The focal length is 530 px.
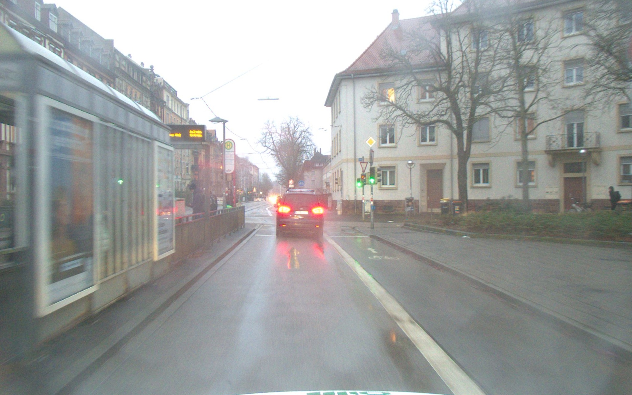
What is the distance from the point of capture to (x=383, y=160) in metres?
40.2

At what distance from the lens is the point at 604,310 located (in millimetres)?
6535

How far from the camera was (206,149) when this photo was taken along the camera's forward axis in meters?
14.1

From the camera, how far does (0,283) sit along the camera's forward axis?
415cm

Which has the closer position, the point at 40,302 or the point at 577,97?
the point at 40,302

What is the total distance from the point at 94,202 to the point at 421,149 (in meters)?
34.9

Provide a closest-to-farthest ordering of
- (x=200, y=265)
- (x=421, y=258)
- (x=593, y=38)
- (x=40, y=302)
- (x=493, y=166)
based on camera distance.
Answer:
(x=40, y=302) → (x=593, y=38) → (x=200, y=265) → (x=421, y=258) → (x=493, y=166)

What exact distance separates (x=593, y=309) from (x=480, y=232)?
11.0 meters

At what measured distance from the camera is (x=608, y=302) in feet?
23.6

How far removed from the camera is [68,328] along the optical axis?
522 centimetres

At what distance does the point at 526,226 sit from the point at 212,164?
920 cm

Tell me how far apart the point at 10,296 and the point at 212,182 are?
34.6 feet

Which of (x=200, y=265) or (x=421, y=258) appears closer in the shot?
(x=200, y=265)

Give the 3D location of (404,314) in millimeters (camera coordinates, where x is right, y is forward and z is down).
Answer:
(1092, 6939, 1490)

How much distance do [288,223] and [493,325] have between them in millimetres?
13808

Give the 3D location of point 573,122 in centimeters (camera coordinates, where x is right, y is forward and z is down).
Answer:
(285, 599, -78)

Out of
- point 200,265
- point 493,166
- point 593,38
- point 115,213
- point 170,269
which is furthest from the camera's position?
point 493,166

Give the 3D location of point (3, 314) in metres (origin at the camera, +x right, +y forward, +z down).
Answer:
(-2.44, 4.09, 0.88)

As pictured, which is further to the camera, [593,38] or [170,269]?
[170,269]

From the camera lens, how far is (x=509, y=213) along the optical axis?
1835cm

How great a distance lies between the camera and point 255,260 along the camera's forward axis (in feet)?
42.4

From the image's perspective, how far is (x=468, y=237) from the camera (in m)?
17.0

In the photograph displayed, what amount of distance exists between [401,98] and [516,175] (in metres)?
9.96
